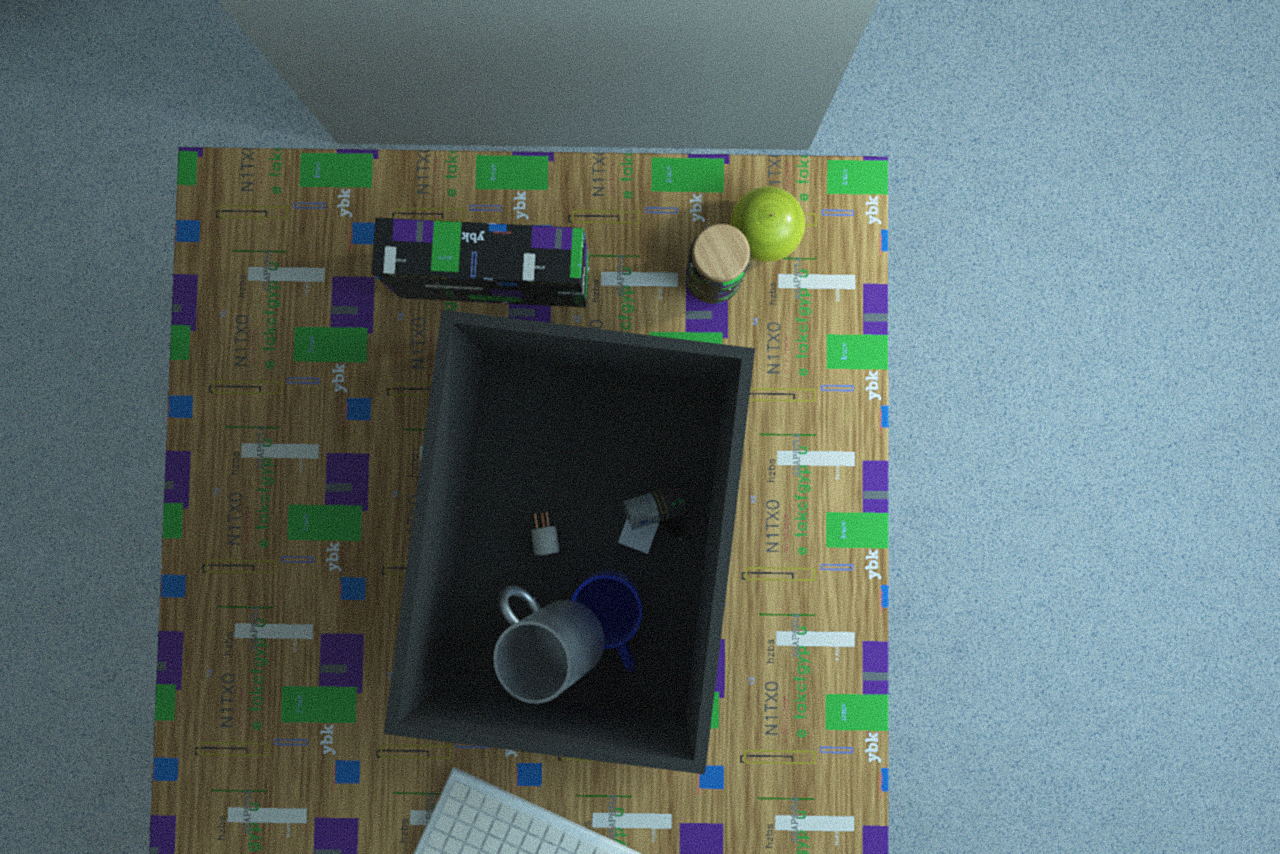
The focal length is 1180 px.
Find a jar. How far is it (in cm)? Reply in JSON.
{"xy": [717, 263], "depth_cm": 120.8}
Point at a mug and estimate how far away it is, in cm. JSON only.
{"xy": [539, 652], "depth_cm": 121.9}
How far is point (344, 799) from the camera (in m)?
1.302
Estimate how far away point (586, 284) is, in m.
1.309
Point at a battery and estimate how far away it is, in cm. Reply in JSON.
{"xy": [654, 507], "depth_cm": 125.8}
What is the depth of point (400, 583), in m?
1.318
